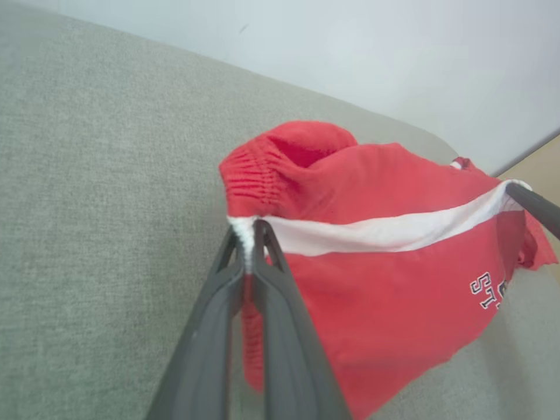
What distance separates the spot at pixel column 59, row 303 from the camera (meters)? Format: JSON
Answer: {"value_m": 0.113}
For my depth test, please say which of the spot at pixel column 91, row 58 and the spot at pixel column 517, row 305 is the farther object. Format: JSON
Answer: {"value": "spot at pixel column 517, row 305"}
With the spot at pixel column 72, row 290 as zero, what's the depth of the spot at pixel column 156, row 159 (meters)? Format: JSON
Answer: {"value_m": 0.067}
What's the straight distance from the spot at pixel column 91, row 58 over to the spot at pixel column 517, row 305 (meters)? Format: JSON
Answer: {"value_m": 0.532}
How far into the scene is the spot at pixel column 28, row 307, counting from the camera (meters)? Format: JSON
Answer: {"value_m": 0.106}
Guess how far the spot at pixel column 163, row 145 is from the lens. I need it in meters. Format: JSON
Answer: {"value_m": 0.196}
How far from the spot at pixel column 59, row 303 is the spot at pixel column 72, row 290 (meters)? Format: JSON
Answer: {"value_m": 0.008}
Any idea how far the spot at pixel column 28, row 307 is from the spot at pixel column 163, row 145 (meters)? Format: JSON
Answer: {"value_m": 0.129}
